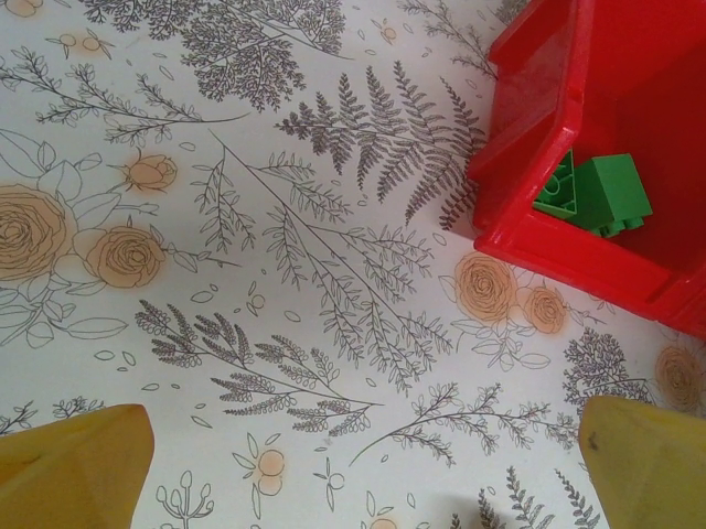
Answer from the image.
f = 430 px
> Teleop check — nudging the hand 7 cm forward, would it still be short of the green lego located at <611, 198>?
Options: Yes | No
Yes
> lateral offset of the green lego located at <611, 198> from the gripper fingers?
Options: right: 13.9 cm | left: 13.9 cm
right: 13.9 cm
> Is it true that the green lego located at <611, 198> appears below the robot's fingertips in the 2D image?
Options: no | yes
no
